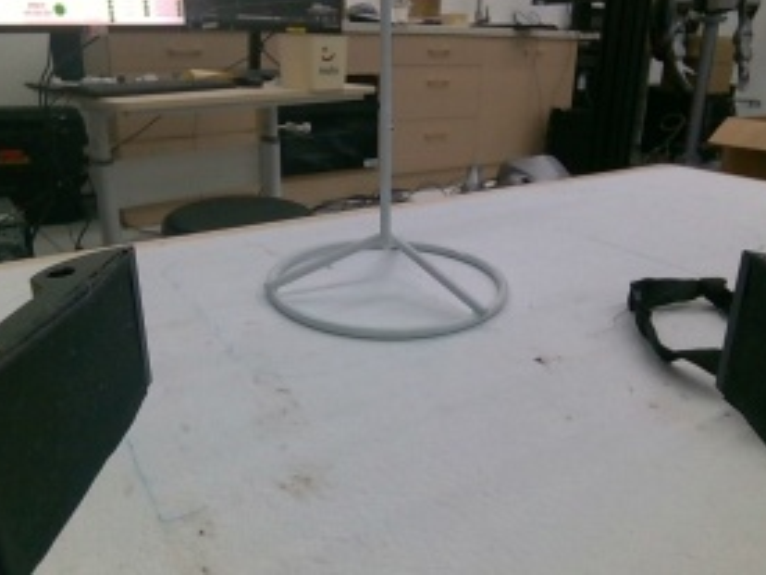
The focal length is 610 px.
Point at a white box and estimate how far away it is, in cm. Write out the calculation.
Location: (312, 54)
Endpoints: (281, 62), (345, 62)
Apparent span = 345 - 281 = 64 px
Actual span ≈ 17.6 cm
Distance = focal length · actual span / apparent span = 610 · 17.6 / 64 = 167.8 cm
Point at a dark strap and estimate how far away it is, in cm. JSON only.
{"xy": [656, 293], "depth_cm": 31.7}
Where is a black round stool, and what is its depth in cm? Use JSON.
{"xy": [217, 212], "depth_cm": 127.9}
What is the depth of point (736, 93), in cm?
385.7
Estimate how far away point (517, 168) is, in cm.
260.4
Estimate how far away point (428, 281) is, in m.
0.36
